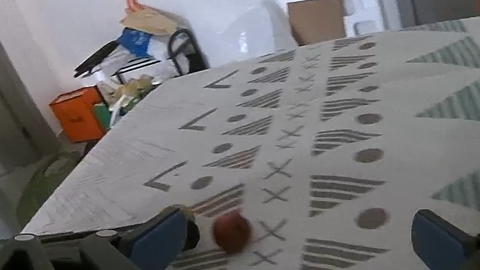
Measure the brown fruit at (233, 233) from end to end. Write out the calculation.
Actual size ≈ 2.5 cm
Edges: (218, 217), (245, 246)
Size in the image = √((245 − 218)² + (246 − 217)²) = 40 px
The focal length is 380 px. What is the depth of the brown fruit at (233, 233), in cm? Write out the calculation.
Depth = focal length × actual size / size in the image = 380 × 2.5 / 40 = 23.8 cm
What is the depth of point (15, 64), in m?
2.12
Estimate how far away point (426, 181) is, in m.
0.22
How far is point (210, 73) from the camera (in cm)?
50.4
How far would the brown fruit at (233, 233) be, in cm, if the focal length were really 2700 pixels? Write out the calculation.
Depth = focal length × actual size / size in the image = 2700 × 2.5 / 40 = 168.8 cm
